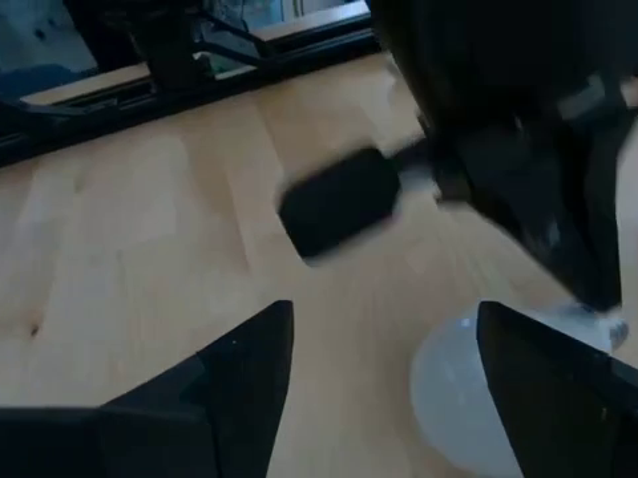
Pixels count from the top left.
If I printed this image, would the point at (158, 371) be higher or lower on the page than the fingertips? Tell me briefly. The point at (158, 371) is lower in the image.
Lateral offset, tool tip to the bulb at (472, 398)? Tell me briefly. Maybe 4.5 centimeters to the right.
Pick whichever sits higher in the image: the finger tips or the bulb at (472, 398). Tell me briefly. The finger tips are higher in the image.
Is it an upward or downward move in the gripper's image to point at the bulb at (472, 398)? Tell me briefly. Down from the camera's view.
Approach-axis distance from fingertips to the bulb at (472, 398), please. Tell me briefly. Something like 5.3 centimeters.
